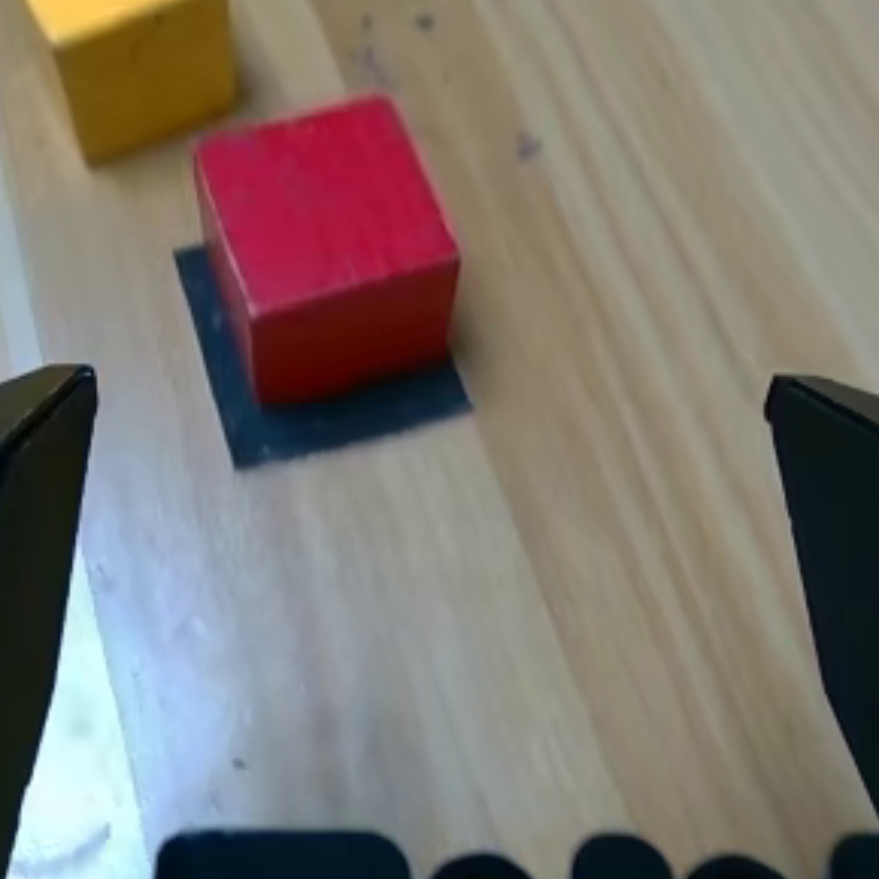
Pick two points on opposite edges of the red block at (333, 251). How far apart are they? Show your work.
Actual size ≈ 5.3 cm
Edge pixels: (297, 116), (369, 380)
Size in the image = √((369 − 297)² + (380 − 116)²) = 274 px
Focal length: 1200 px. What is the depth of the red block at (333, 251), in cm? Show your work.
Depth = focal length × actual size ÷ size in the image = 1200 × 5.3 ÷ 274 = 23.2 cm
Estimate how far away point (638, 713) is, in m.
0.212
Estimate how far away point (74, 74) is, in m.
0.247
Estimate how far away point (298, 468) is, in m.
0.236
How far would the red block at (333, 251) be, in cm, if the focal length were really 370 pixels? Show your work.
Depth = focal length × actual size ÷ size in the image = 370 × 5.3 ÷ 274 = 7.2 cm
